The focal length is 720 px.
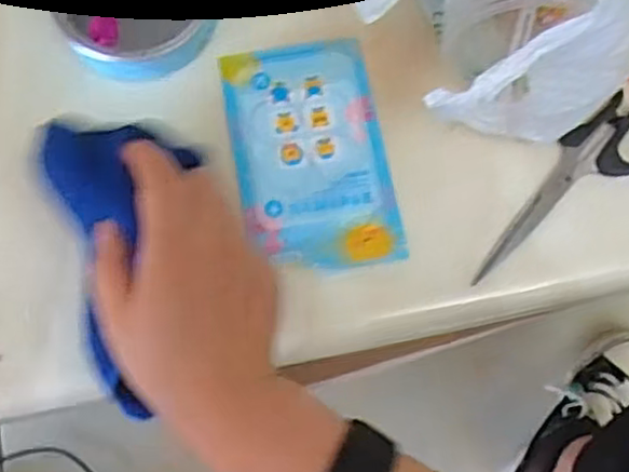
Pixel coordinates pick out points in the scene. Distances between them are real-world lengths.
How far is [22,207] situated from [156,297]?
0.14 metres

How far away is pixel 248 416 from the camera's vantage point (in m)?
0.32

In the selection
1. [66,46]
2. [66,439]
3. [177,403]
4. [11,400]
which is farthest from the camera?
[66,439]

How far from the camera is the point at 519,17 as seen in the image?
0.43 m

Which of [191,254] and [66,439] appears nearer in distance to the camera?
[191,254]

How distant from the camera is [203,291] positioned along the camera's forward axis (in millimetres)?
332

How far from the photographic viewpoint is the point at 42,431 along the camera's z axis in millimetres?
811

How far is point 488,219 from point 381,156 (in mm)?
73

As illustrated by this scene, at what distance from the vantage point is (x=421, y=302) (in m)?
0.41

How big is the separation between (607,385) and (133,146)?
24.35 inches

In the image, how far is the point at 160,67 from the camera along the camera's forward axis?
1.449 ft

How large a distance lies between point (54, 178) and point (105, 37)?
11.7 cm

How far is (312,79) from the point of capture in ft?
1.45

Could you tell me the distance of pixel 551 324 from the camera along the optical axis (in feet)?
2.79

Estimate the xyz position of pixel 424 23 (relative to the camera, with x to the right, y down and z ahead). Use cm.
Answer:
(6.7, -12.9, 43.8)

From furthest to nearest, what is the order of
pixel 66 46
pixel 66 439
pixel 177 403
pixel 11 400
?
pixel 66 439 > pixel 66 46 > pixel 11 400 > pixel 177 403

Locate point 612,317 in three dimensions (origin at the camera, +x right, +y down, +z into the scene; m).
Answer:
(0.357, 0.097, 0.869)

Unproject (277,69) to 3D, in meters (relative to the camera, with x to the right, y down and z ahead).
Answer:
(-0.023, -0.102, 0.445)

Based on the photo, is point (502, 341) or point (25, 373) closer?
point (25, 373)

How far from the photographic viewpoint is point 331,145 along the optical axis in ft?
1.41

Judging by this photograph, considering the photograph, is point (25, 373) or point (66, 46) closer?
point (25, 373)

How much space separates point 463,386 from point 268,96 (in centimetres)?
50.1

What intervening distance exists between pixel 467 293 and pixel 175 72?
220 millimetres
